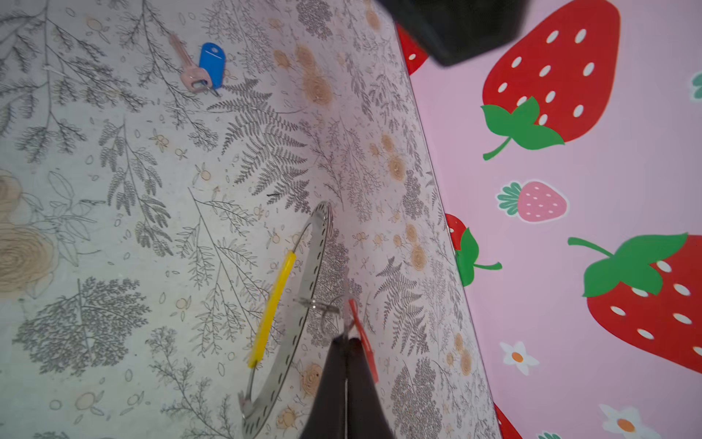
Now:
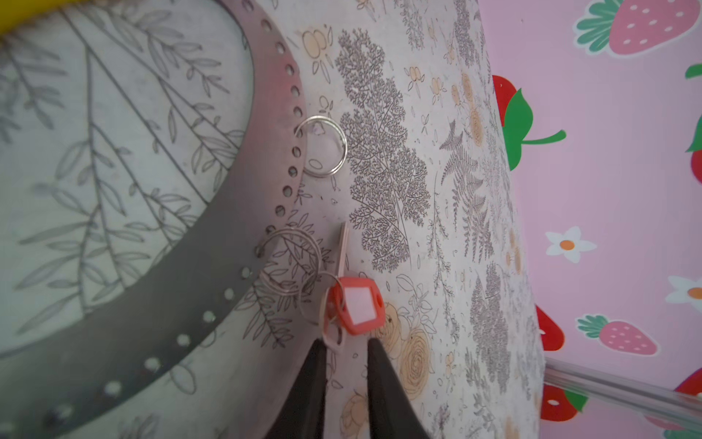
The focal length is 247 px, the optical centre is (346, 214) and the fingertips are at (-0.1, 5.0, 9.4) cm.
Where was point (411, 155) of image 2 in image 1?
[349, 282]
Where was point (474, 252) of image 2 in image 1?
[403, 346]
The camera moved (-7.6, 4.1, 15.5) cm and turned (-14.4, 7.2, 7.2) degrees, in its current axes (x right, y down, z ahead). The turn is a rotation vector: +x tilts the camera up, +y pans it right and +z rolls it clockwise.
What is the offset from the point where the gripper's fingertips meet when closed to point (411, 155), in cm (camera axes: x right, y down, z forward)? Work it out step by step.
Match in image 1: (349, 282)
Lens distortion: small
Without the rotation = (349, 282) rotated by (14.4, -7.2, -7.2) degrees = (323, 220)
Shift in x = 323 - 411 = -88 px
Pixels from centre = 323 - 346 = -23 px
Depth = (focal length * move right - pixels from centre * move ahead) / shift = (247 * (-7.6) - (-23) * 15.5) / (-88) = (-1877.2 - (-356.5)) / (-88) = -1520.7 / (-88) = 17.3 cm
Right of the camera ≈ 4.5 cm
Down from the camera ≈ -3.9 cm
Offset = (right, down, depth) - fingertips = (4.5, -3.9, 17.3) - (-0.1, 5.0, 9.4) = (4.6, -8.9, 7.9) cm
Between the fingers? no
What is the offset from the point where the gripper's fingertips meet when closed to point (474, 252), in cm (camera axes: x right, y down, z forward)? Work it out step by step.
Match in image 1: (403, 346)
Lens distortion: small
Without the rotation = (403, 346) rotated by (14.4, -7.2, -7.2) degrees = (378, 267)
Shift in x = 378 - 474 = -96 px
Pixels from centre = 378 - 346 = 32 px
Depth = (focal length * move right - pixels from centre * move ahead) / shift = (247 * (-7.6) - 32 * 15.5) / (-96) = (-1877.2 - 496) / (-96) = -2373.2 / (-96) = 24.7 cm
Right of the camera ≈ 12.7 cm
Down from the camera ≈ 3.6 cm
Offset = (right, down, depth) - fingertips = (12.7, 3.6, 24.7) - (-0.1, 5.0, 9.4) = (12.8, -1.4, 15.3) cm
Between the fingers? no
